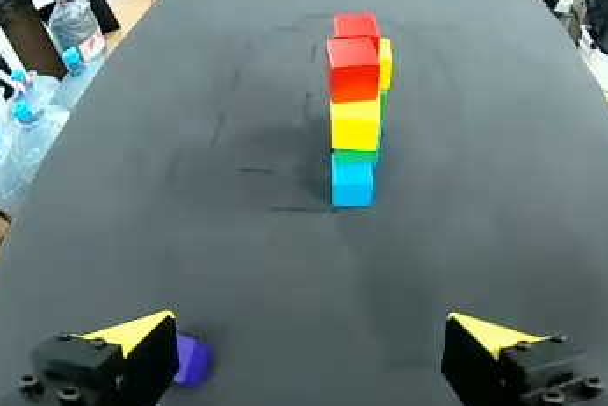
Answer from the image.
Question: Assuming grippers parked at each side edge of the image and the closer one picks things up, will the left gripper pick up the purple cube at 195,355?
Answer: Yes

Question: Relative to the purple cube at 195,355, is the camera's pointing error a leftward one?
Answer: No

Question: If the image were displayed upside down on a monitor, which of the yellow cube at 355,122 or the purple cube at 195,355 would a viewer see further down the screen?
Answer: The yellow cube

